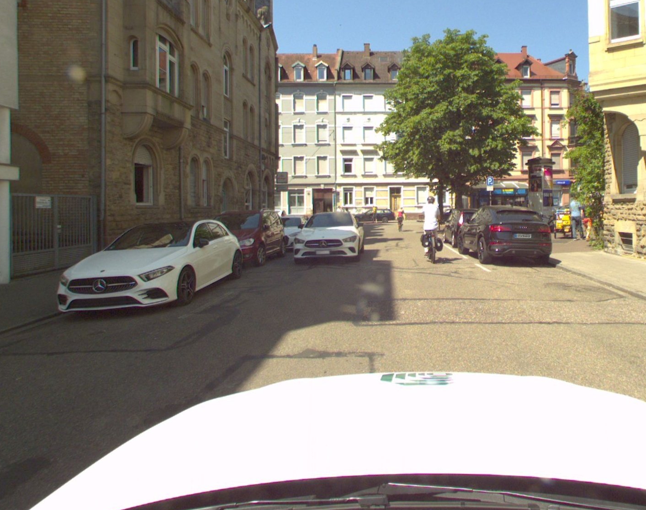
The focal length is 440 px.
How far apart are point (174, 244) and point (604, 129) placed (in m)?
12.7

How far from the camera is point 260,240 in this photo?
1289 centimetres

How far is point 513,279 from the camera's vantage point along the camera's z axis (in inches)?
347

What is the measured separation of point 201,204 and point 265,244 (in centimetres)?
836

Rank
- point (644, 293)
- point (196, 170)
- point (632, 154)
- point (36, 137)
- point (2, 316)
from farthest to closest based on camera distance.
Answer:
point (196, 170)
point (36, 137)
point (632, 154)
point (2, 316)
point (644, 293)

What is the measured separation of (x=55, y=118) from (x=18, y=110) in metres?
3.41

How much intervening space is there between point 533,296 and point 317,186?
4458cm

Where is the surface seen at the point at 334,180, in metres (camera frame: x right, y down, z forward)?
(1.61, -8.40, 50.43)

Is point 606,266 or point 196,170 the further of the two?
point 196,170

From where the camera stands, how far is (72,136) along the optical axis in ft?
46.4

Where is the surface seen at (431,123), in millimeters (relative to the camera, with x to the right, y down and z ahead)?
(5312, -6267, 20326)

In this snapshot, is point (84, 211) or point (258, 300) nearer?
point (258, 300)

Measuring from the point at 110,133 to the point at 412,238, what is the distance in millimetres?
14424

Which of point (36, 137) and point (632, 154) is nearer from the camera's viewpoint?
point (632, 154)

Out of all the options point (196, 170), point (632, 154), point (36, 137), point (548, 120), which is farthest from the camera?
point (548, 120)

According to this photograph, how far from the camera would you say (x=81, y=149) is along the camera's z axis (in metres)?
14.2

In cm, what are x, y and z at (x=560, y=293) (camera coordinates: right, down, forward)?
(430, 71, 746)

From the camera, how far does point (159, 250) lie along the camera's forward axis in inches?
327

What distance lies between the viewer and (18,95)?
1092 centimetres

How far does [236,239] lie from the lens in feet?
36.2

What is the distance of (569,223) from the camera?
1723 centimetres

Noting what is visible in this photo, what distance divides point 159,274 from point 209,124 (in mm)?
14679

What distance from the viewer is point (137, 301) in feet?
24.8
